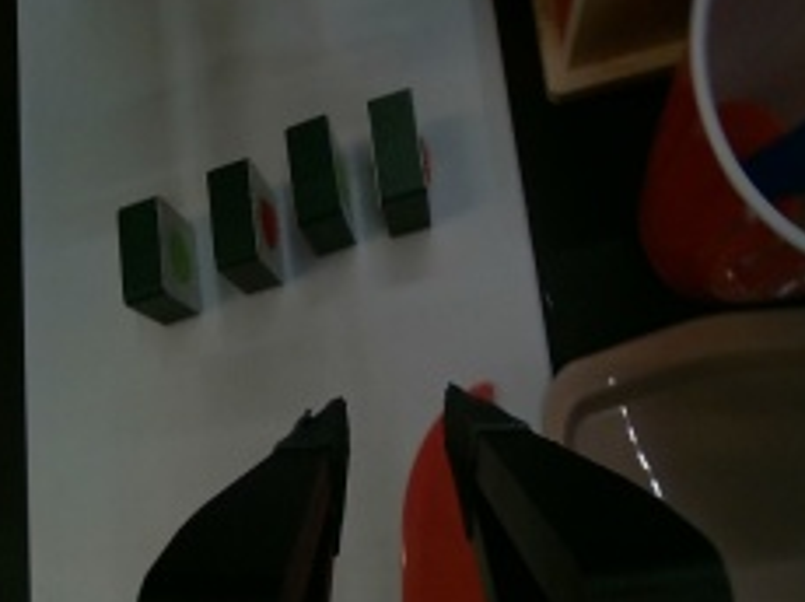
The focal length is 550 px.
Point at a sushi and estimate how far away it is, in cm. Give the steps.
Pixel: (316, 183)
Edges: (294, 191), (339, 181)
Size in pixels = √((339 − 294)² + (191 − 181)²) = 46 px
Physical size ≈ 2.0 cm
Distance from the camera = focal length × physical size ÷ size in pixels = 550 × 2.0 ÷ 46 = 23.9 cm
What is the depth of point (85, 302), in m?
0.290
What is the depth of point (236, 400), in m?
0.270
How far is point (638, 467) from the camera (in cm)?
23.7
